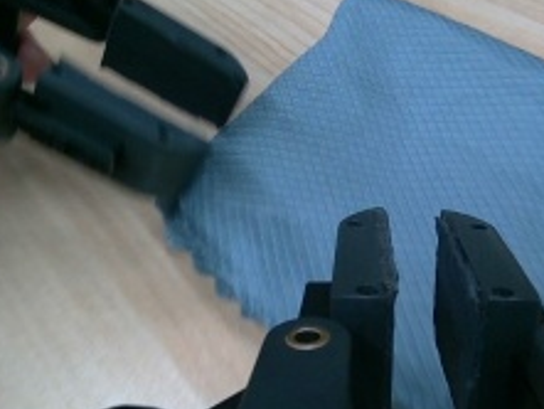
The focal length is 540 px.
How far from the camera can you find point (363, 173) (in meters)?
0.171

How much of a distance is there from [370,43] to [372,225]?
12.7 cm

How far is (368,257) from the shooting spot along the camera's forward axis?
0.080 m

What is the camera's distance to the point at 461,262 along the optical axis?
0.254ft

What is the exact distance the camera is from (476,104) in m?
0.175

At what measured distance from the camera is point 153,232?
0.186m

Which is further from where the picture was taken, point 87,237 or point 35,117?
point 87,237

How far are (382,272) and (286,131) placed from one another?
0.118 metres

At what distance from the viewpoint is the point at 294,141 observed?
7.29 inches

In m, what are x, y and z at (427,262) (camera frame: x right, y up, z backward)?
(0.043, -0.016, -0.142)

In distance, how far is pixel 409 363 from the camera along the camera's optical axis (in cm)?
12.1

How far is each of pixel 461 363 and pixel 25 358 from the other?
140 millimetres

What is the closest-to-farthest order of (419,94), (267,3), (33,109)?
(33,109), (419,94), (267,3)

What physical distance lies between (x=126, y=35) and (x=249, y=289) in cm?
8.1

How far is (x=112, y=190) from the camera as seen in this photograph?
0.672 ft

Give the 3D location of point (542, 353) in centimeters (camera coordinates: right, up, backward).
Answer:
(3.3, -1.8, -6.0)

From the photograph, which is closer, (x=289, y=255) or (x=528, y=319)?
(x=528, y=319)

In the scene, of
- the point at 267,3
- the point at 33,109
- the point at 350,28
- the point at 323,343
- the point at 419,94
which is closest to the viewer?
the point at 323,343

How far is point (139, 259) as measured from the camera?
0.181 meters

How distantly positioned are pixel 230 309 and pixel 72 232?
0.071 m

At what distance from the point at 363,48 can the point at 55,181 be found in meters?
0.125

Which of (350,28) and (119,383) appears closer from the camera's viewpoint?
(119,383)

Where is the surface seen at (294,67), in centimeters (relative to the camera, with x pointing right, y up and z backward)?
(0.9, 5.1, -20.5)
